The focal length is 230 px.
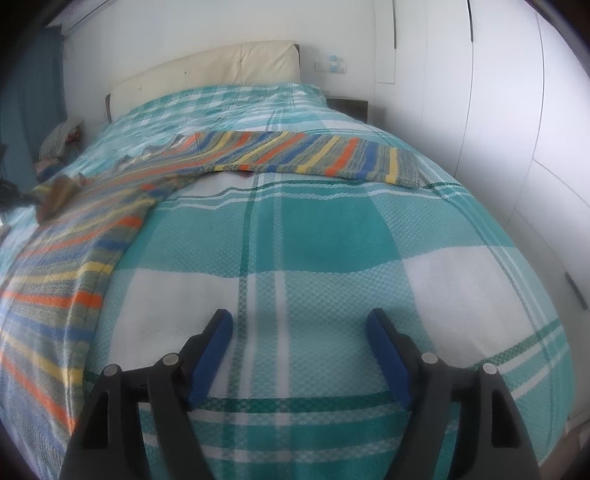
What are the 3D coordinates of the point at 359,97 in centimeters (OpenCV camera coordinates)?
(48.5, -128.7, 148.7)

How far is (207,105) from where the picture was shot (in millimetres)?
1019

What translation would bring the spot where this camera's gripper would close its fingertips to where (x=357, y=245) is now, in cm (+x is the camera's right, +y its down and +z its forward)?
(3.5, -4.3, 1.0)

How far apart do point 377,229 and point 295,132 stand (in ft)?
0.80

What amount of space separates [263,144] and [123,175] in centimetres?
24.6

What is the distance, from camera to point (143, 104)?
3.589 feet

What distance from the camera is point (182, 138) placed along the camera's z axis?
349mm

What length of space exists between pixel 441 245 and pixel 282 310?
4.42 inches

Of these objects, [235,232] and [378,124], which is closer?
[235,232]

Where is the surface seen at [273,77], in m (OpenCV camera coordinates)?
(-0.184, -1.213, 1.195)

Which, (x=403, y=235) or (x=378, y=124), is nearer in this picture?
(x=403, y=235)

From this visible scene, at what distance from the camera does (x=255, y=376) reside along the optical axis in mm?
86

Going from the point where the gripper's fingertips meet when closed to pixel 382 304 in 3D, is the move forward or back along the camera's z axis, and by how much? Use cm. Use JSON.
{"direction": "back", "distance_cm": 2.1}

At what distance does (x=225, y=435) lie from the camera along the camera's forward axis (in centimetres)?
6.6

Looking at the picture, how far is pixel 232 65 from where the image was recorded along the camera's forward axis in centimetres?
110.0

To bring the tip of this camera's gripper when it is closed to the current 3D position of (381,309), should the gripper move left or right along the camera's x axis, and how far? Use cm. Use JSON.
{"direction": "right", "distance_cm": 3.7}

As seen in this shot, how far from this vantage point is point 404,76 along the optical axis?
1.00 m

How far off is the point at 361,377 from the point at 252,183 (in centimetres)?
17.9

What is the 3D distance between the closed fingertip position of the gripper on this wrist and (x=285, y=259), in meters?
0.04

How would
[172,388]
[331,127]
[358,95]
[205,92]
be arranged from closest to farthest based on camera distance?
[172,388]
[331,127]
[205,92]
[358,95]

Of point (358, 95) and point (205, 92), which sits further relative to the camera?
point (358, 95)

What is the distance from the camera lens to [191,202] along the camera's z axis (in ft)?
0.60

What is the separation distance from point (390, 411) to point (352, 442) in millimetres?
20

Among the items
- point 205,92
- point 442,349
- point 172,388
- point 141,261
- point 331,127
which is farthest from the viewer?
point 205,92

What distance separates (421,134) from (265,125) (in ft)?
3.73

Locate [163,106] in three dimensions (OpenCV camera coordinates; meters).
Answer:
(-0.903, -0.981, 1.061)

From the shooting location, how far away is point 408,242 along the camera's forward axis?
13.7cm
